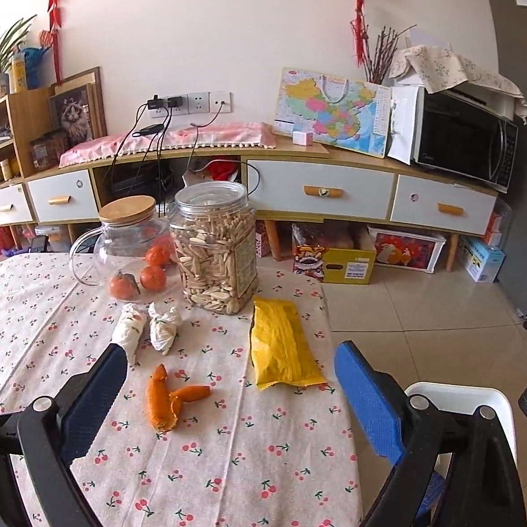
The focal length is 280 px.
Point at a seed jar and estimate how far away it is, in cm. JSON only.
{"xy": [214, 254], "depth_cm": 32.4}
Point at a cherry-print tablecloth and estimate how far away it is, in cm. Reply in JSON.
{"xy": [12, 334], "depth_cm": 32.4}
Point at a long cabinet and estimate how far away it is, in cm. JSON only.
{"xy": [281, 191], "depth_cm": 82.7}
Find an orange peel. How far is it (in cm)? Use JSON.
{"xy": [167, 398], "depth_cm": 24.9}
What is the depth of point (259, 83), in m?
0.87
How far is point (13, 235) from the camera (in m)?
1.13
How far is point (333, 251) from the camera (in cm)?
83.1
